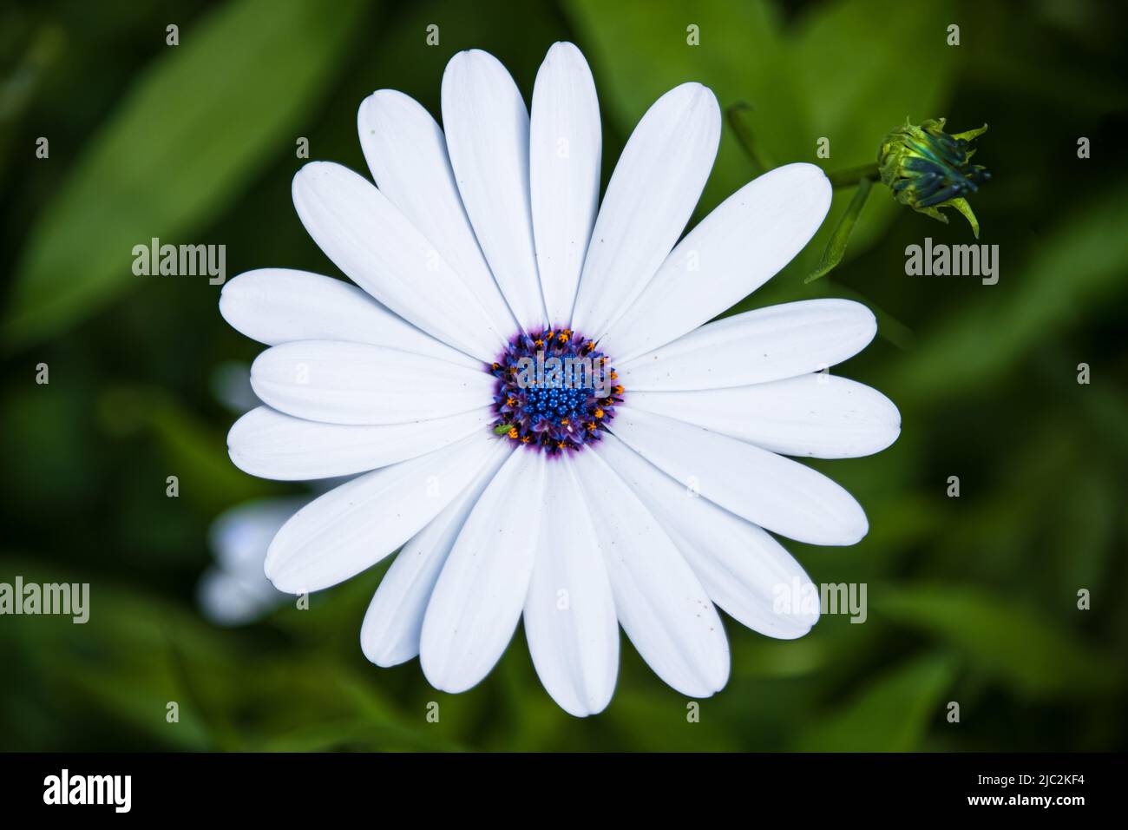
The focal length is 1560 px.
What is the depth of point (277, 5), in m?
0.190
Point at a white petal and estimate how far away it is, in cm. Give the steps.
Location: (563, 174)
Endpoints: (560, 323), (565, 43)
Size in the image = sqrt((565 - 560)^2 + (323 - 43)^2) = 280 px
Actual size ≈ 2.7 cm
Depth = focal length * actual size / size in the image = 1560 * 2.7 / 280 = 15.0 cm
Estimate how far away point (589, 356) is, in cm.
15.9
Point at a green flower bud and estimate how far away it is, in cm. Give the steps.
Location: (932, 168)
Endpoints: (884, 138), (978, 221)
Size in the image = sqrt((978 - 884)^2 + (221 - 138)^2) = 125 px
Actual size ≈ 1.2 cm
Depth = focal length * actual size / size in the image = 1560 * 1.2 / 125 = 15.0 cm
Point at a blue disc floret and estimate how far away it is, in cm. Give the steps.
Location: (554, 391)
Endpoints: (489, 372), (620, 402)
Size in the image = sqrt((620 - 489)^2 + (402 - 372)^2) = 134 px
Actual size ≈ 1.4 cm
Depth = focal length * actual size / size in the image = 1560 * 1.4 / 134 = 16.3 cm
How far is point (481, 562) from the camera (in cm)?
15.1
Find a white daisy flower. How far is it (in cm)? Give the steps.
Location: (553, 444)
Endpoints: (338, 167), (784, 635)
Size in the image = sqrt((784 - 338)^2 + (635 - 167)^2) = 646 px
Actual size ≈ 6.2 cm
Depth = focal length * actual size / size in the image = 1560 * 6.2 / 646 = 15.0 cm
